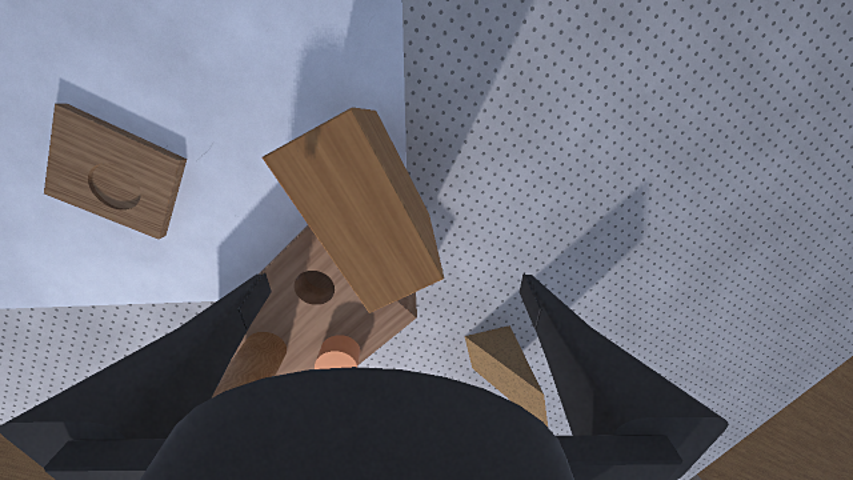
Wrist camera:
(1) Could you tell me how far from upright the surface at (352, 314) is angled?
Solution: 90°
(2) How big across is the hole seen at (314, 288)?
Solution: 3.1 cm
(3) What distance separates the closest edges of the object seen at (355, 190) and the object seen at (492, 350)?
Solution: 13.4 cm
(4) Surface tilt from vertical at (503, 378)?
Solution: 29°
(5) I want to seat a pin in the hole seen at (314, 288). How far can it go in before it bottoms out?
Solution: 2.5 cm
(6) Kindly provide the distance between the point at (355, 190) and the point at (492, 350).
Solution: 21.9 cm
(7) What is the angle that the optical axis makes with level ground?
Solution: 68°
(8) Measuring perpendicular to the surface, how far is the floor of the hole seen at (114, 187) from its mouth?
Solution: 0.4 cm
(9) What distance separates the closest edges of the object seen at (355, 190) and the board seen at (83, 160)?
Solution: 10.6 cm
